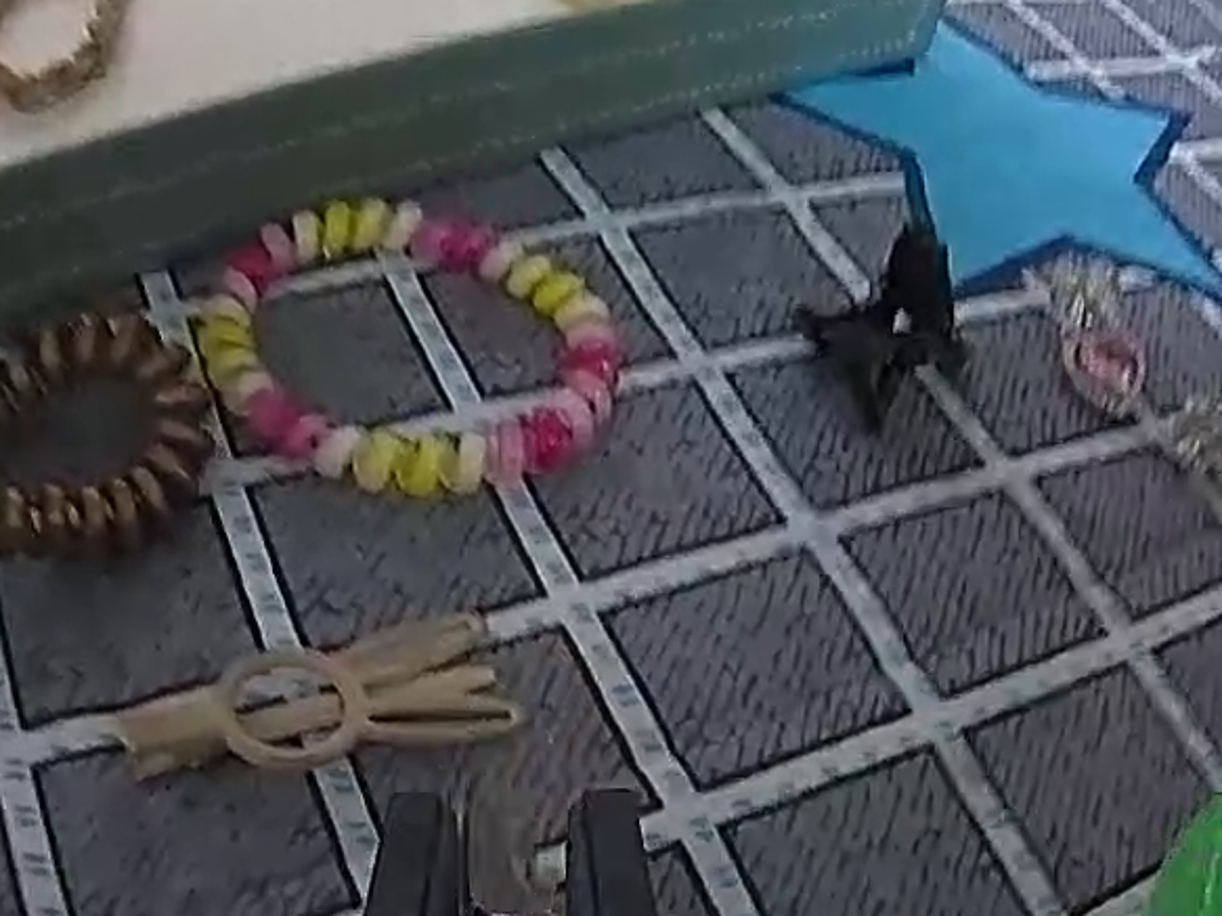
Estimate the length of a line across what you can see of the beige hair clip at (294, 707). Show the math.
Actual span ~ 5.5 cm
Edge pixels: (111, 737), (496, 675)
Apparent span = sqrt((496 - 111)**2 + (737 - 675)**2) = 390 px
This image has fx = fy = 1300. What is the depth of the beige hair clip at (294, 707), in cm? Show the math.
Distance from the camera = focal length * actual span / apparent span = 1300 * 5.5 / 390 = 18.3 cm
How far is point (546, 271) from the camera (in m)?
0.232
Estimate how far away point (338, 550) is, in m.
0.197
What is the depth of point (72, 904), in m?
0.156
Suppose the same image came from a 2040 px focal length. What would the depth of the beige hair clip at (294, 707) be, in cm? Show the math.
Distance from the camera = focal length * actual span / apparent span = 2040 * 5.5 / 390 = 28.8 cm
